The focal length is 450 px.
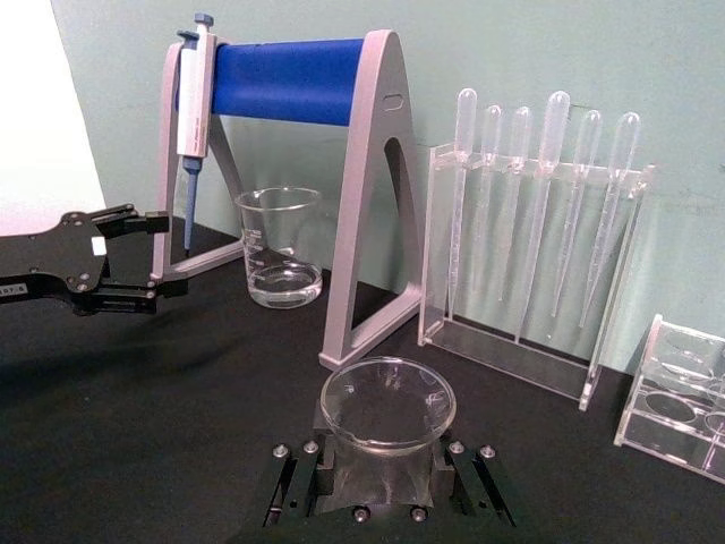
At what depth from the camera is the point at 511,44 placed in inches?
14.17

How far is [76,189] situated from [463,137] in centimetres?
91.6

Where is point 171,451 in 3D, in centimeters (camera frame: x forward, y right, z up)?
(31.2, -13.2, -12.6)

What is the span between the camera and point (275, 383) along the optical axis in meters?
0.379

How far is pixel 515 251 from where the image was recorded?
1.358 ft

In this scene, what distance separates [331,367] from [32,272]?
0.232 m

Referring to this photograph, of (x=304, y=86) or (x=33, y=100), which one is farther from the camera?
(x=33, y=100)

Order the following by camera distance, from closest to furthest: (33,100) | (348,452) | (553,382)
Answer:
1. (348,452)
2. (553,382)
3. (33,100)

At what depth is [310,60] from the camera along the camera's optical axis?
37.7cm

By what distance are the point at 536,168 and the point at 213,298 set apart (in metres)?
0.369

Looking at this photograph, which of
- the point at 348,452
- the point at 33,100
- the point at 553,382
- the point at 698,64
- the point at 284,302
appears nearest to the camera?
the point at 348,452

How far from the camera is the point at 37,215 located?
918 mm

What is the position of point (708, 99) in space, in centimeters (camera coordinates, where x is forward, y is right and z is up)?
(29.4, 23.2, 11.5)

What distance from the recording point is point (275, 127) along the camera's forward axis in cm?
56.7

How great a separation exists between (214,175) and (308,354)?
15.22 inches

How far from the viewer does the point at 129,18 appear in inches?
27.05

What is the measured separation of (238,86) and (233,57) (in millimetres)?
30

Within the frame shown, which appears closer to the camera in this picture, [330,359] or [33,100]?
[330,359]

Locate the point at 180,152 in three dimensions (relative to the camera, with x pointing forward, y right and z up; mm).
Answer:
(450, -181, 121)

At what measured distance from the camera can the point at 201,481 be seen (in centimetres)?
28.9

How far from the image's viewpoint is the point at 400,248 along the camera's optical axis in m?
0.508

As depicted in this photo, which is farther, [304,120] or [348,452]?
[304,120]

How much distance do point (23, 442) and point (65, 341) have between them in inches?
5.33
